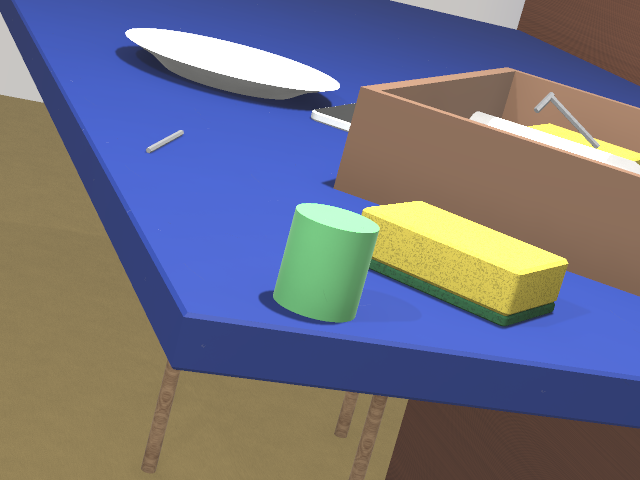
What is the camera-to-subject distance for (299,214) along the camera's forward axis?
2.389 feet

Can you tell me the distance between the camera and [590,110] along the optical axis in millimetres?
1314

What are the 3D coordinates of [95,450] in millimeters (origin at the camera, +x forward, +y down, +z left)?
(2705, 394, 420)

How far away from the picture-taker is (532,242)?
97.2 cm

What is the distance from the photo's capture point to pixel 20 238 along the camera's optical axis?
3.806m

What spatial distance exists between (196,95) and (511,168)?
0.355 metres

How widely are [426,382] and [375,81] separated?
87.0 centimetres

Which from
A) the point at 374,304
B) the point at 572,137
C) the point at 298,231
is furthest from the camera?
the point at 572,137

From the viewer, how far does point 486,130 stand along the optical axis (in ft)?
3.193

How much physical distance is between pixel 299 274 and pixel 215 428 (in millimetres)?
2257

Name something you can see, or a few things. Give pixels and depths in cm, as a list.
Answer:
- sponge (465, 263): 81.0 cm
- cylinder (325, 262): 72.2 cm

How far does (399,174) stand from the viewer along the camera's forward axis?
1002 millimetres

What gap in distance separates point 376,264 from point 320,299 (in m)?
0.120

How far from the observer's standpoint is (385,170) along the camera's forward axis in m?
1.005

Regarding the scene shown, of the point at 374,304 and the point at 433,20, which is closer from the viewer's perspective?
the point at 374,304

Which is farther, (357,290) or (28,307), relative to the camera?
(28,307)

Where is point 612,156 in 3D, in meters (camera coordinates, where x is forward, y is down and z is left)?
(1.081, -0.062, -0.219)

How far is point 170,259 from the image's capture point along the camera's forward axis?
2.505ft
